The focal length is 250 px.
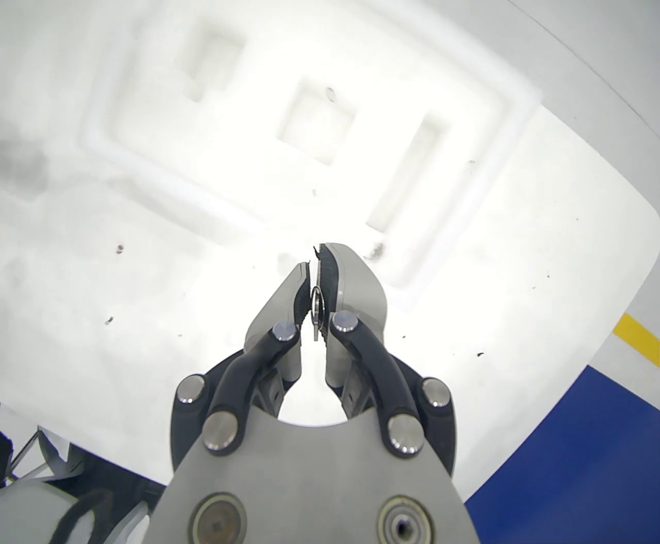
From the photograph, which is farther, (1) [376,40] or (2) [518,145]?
(2) [518,145]

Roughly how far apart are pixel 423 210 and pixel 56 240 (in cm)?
36.1

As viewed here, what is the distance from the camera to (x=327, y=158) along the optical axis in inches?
7.82

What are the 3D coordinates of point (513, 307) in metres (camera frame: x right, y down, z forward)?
(0.214, 0.049, 0.266)

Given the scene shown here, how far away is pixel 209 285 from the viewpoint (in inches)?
9.93

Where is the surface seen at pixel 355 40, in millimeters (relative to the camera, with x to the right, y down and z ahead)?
(24, -169, 177)

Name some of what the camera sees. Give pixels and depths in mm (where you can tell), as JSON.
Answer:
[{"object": "small key", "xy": [315, 308]}, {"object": "foam tray", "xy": [216, 169], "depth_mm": 193}]

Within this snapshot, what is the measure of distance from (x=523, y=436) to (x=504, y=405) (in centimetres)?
7.3

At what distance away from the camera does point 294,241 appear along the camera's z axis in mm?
207

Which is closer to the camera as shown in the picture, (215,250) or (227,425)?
(227,425)

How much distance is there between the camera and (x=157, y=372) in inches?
10.77

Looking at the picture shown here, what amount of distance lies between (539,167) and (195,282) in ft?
1.21

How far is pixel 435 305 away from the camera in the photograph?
0.865ft

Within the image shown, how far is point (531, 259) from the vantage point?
25.4 cm

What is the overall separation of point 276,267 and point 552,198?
295mm

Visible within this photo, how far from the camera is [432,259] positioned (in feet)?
0.71

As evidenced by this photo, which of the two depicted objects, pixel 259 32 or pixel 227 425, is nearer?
pixel 227 425

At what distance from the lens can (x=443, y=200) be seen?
0.21 m
